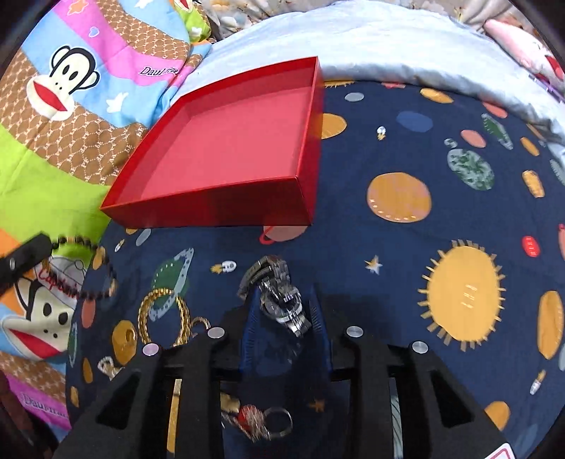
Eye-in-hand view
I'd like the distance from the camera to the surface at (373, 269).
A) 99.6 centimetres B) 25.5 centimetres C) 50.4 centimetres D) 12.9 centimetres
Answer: D)
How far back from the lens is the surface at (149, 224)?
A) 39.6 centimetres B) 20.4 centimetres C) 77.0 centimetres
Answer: B)
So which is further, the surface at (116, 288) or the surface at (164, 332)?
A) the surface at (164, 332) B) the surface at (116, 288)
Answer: B)
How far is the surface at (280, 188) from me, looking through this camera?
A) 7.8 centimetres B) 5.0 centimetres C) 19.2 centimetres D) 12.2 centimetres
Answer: D)
